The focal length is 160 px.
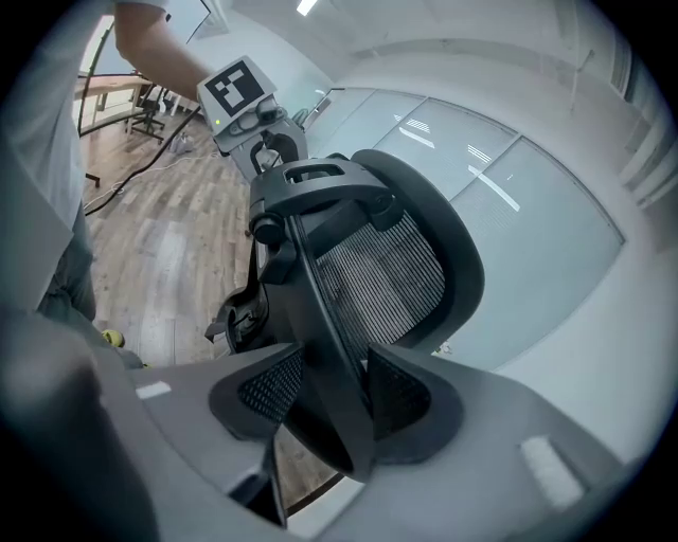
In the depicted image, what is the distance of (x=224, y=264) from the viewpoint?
139.9 cm

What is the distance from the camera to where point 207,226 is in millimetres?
1474

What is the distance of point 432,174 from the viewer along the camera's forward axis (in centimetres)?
138.4

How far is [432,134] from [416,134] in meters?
0.208

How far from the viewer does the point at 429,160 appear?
1410 mm

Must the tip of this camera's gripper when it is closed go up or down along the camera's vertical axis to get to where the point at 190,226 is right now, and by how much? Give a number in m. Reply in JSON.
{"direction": "up", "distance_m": 0.493}

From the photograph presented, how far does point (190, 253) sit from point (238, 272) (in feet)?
1.657

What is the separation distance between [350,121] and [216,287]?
3.423 m

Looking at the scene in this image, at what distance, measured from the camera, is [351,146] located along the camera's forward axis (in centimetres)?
226.1

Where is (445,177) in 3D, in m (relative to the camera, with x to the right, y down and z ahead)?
(1.070, -0.901, 1.294)

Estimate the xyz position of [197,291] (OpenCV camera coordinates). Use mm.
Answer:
(-1141, 194, 1061)

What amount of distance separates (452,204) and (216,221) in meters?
2.530

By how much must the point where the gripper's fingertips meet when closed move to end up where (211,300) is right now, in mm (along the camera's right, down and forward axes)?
(-1030, 212, 1005)

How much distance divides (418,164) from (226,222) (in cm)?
236.2

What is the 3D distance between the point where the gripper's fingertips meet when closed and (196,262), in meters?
1.673

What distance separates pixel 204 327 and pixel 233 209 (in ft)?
5.526

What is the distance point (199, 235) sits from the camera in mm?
1344

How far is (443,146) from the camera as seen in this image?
1306 millimetres

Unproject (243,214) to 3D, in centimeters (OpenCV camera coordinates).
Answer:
(-134.5, -76.5, 203.9)

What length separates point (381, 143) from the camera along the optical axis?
1.862 m

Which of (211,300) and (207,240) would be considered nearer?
(211,300)

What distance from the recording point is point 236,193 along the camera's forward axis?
7.244 feet
